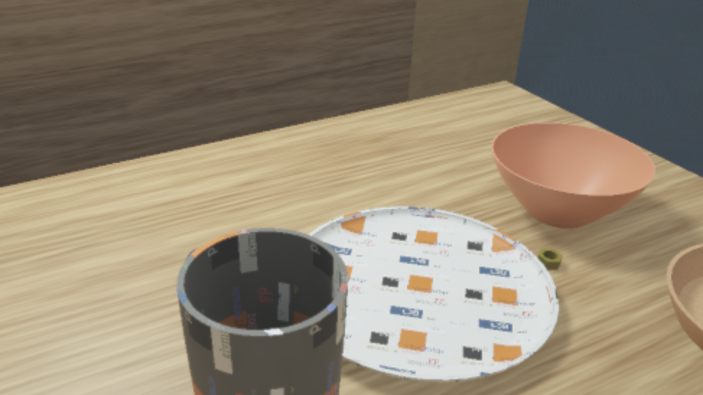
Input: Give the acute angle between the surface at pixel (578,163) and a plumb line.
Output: 37 deg.
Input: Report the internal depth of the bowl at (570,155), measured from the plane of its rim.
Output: 5 centimetres.
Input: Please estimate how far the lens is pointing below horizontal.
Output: 32 deg.
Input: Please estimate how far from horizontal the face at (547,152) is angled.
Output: 56 deg.
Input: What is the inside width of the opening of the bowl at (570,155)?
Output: 12 centimetres.
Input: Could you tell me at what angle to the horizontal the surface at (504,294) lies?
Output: 0 deg.
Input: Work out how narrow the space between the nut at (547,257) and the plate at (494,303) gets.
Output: 1 centimetre.
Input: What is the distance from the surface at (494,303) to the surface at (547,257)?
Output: 8 centimetres.
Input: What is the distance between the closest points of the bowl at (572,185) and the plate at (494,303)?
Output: 3 centimetres.
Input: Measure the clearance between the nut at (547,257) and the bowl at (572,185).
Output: 3 centimetres.
